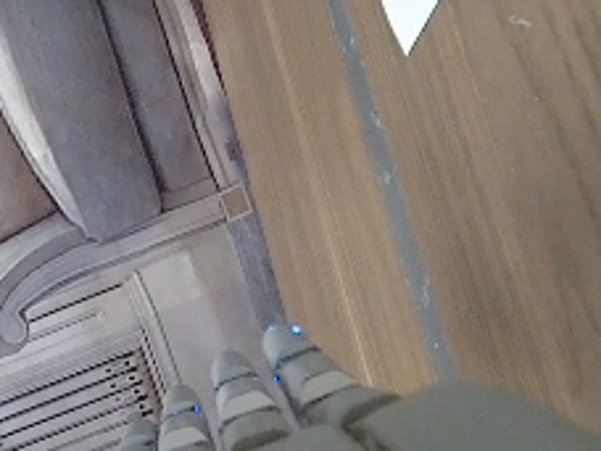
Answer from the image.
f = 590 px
Question: From the camera, how far is point (462, 59)?
Answer: Around 240 mm.

Question: How much depth separates point (343, 11) from point (90, 220)?
Answer: Around 216 mm.

Question: Could you estimate how far point (465, 133) is from the camera?
Answer: Around 248 mm.

Question: What distance separates point (309, 106) from the camera?
Answer: Around 376 mm.

Question: Please report the distance between the lens and point (486, 3).
Answer: Around 223 mm.

Question: How far away from the viewer does point (570, 375) sit?
Answer: Around 222 mm.

